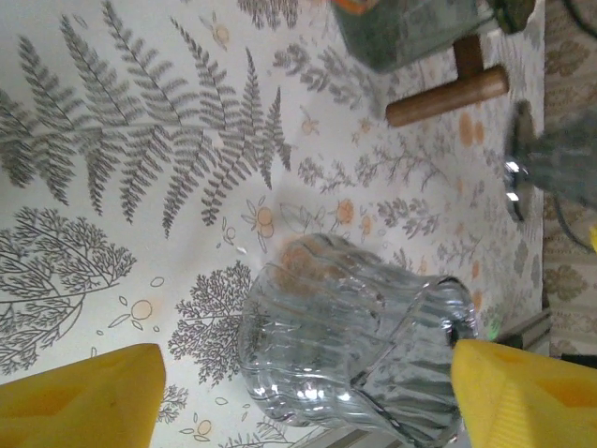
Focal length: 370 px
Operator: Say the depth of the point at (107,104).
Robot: 6.0 in.
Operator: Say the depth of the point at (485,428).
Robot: 3.1 in.
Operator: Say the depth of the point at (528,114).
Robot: 11.0 in.
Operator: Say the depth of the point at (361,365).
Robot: 5.2 in.
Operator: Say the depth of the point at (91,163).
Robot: 5.9 in.
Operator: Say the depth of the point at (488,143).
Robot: 18.1 in.
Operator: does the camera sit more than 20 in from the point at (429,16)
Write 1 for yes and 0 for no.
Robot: 0
